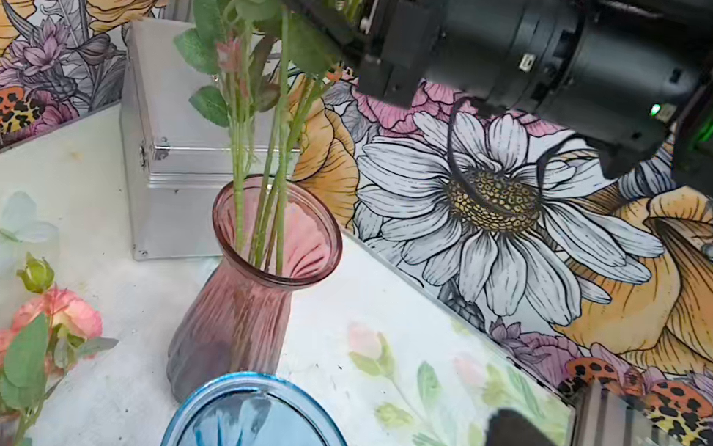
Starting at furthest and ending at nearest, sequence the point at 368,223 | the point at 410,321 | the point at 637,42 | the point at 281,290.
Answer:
the point at 368,223, the point at 410,321, the point at 281,290, the point at 637,42

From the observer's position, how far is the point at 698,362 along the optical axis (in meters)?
0.656

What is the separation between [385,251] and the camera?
0.777 metres

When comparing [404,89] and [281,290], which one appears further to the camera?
[281,290]

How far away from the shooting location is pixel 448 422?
58.7 cm

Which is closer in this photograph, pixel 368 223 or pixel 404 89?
pixel 404 89

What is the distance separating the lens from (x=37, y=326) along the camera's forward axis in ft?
1.206

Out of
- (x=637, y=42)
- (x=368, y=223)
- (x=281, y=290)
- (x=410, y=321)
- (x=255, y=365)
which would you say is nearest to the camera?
(x=637, y=42)

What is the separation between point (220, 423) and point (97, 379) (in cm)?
25.0

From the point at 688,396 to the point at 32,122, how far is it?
868mm

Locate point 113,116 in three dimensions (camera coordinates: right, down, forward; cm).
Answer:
(-36.9, -15.0, 67.8)

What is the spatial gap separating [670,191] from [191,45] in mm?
507

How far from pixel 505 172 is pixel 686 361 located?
0.269 m

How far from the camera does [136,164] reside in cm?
54.0

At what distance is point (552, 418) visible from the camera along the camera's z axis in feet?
2.152

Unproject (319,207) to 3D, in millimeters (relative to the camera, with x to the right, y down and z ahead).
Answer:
(-32, -12, 388)

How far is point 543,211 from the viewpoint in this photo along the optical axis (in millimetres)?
649

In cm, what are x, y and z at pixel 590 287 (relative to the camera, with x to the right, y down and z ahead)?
(26.5, 6.6, 66.9)

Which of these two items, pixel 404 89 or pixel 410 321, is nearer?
pixel 404 89

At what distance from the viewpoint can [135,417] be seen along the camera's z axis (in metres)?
0.441

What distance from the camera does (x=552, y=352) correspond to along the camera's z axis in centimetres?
73.5

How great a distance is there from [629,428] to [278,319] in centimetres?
50.0

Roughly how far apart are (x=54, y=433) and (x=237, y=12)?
1.202 feet
